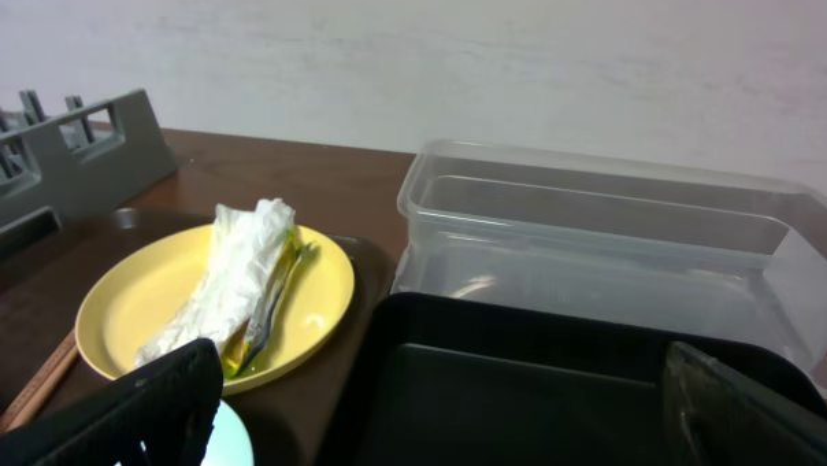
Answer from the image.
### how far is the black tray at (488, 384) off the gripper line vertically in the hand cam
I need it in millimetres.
152 down

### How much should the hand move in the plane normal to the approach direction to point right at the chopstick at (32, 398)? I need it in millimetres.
236 to the left, 132 down

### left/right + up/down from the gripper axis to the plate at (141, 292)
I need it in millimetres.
226 to the left, 122 down

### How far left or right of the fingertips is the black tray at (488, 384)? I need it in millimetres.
35 to the right

